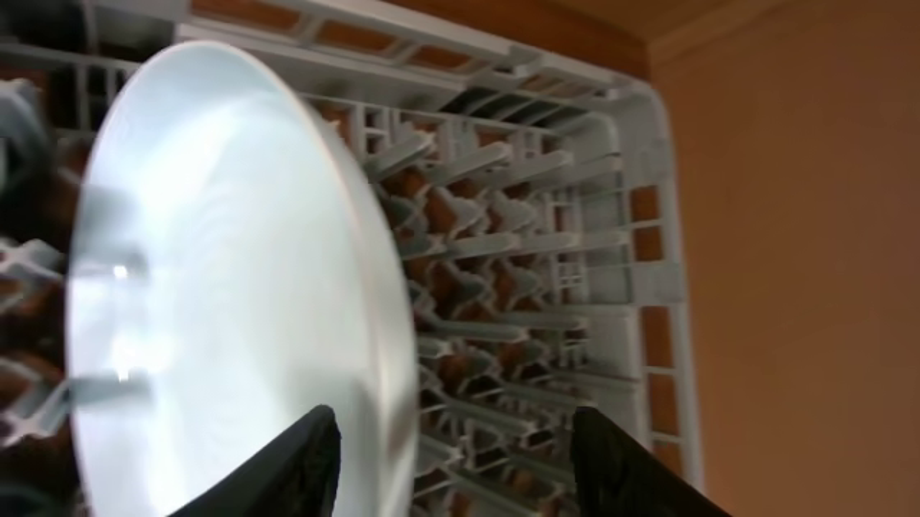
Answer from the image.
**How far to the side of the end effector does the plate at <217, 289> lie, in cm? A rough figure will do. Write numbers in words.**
left by nine centimetres

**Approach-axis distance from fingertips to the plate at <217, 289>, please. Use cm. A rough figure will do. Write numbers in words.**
eight centimetres

